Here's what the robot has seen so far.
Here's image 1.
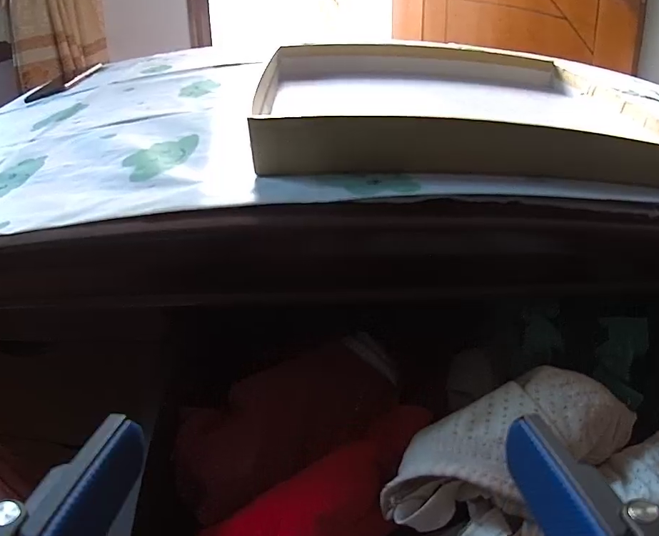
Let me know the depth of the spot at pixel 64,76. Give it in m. 0.544 meters.
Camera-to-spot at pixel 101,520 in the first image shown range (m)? 0.075 meters.
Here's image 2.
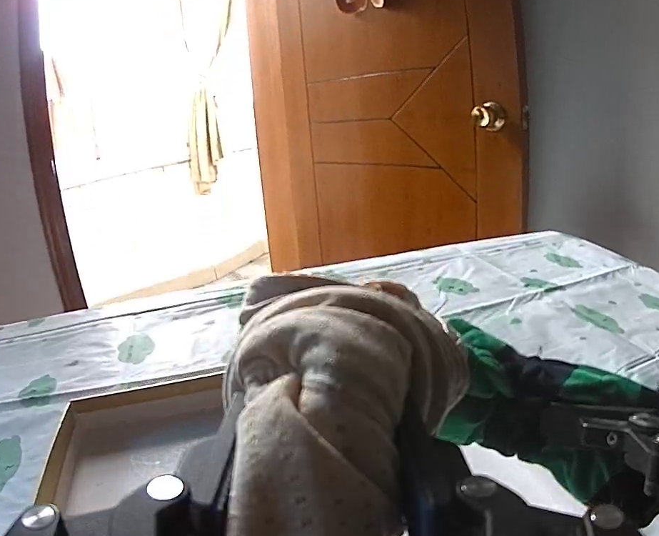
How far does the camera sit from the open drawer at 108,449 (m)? 0.268 meters.
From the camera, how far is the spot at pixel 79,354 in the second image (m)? 0.410 meters.
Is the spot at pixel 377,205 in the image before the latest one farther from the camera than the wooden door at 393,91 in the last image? No.
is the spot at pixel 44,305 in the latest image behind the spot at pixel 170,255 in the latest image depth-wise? No.
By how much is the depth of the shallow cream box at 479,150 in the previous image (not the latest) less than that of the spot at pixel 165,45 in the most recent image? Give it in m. 2.144 meters.
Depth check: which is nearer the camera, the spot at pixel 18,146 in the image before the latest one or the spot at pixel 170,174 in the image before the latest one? The spot at pixel 170,174 in the image before the latest one.
